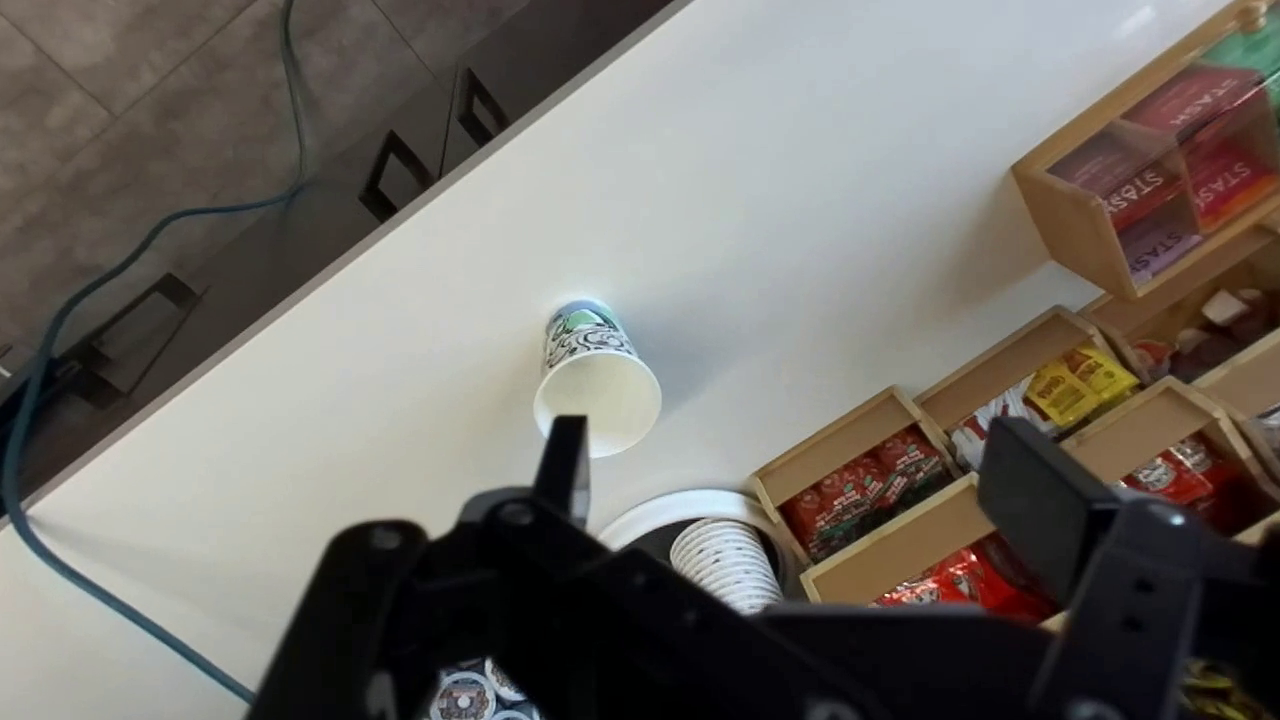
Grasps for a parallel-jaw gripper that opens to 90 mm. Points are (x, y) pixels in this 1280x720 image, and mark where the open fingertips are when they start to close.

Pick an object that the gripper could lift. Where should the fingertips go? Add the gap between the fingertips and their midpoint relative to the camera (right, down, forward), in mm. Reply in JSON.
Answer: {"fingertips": [[580, 411], [660, 346]], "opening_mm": 76, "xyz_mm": [-18, 12, 523]}

